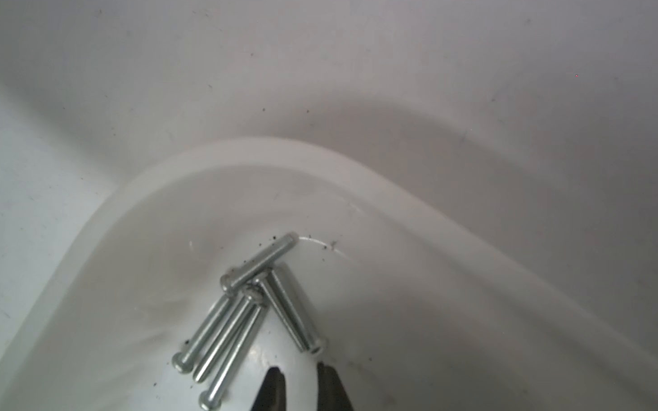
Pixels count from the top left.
pixel [608, 32] depth (from camera) - 12.4cm
pixel [388, 105] camera range - 12.6cm
Euclidean pixel [608, 32]–pixel [206, 374] - 19.5cm
camera-to-pixel [521, 188] distance - 12.0cm
camera depth of pixel [94, 187] - 13.0cm
